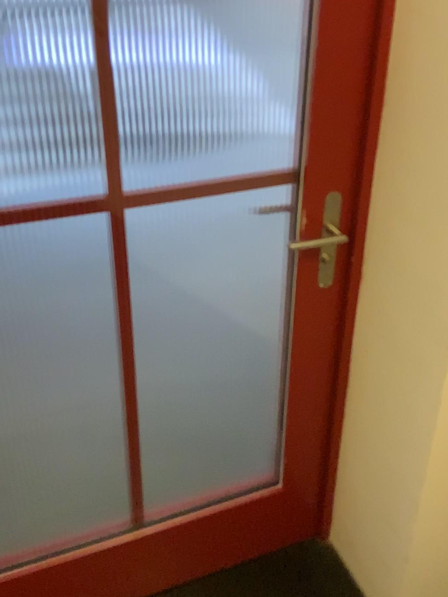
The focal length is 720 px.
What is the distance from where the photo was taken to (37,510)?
2140 millimetres

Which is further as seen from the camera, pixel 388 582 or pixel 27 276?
pixel 27 276

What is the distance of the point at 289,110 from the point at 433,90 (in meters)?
1.04

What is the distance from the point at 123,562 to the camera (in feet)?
5.95

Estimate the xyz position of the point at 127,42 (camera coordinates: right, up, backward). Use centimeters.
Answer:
(-36, 95, -263)

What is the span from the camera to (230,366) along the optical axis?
9.02 ft

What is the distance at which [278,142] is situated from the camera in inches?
89.6

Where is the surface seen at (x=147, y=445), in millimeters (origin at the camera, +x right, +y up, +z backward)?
(-244, -470, -2361)

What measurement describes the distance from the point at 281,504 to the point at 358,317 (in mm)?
598

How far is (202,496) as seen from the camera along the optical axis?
194 centimetres

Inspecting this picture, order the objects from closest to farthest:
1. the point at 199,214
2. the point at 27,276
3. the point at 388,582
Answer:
1. the point at 388,582
2. the point at 199,214
3. the point at 27,276

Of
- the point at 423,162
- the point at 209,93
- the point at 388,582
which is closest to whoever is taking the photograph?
the point at 423,162

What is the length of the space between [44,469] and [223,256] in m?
1.01

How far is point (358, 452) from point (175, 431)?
83cm

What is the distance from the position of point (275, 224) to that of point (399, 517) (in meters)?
1.15

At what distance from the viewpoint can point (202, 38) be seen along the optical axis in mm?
2409

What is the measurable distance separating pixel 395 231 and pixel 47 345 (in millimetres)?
1737

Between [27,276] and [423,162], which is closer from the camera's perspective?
[423,162]

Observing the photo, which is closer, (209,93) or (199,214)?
(209,93)

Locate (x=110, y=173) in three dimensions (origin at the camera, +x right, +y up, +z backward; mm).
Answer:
(-208, 229, -1312)

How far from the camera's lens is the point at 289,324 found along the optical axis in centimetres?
167

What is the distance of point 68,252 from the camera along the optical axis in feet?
10.8

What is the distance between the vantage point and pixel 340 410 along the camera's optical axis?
5.84 ft
